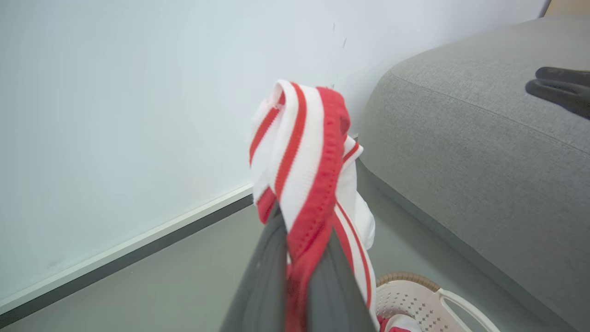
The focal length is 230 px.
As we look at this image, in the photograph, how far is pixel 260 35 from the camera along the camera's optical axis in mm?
376

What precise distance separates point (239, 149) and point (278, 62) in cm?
19.2

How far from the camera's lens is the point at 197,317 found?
396mm

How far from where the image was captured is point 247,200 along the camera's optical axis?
566 millimetres

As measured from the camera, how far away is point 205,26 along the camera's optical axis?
1.070ft

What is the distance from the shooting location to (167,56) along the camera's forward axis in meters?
0.32

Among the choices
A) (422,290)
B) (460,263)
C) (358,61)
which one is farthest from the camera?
(358,61)

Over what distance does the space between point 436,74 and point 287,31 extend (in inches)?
10.62

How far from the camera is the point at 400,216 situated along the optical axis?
53.6 cm

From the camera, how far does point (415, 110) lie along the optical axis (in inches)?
14.72

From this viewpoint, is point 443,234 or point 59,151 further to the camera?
point 443,234

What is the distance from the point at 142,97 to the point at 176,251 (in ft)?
1.09

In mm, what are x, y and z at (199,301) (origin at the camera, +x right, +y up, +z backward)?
(-188, -242, -415)

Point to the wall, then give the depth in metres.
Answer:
[115, 115], 0.325 metres

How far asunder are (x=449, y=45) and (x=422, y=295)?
50.3 cm

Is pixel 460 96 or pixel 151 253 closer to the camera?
pixel 460 96

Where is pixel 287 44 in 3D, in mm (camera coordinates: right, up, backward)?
(-17, 247, -410)

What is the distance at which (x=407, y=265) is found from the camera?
45.5cm
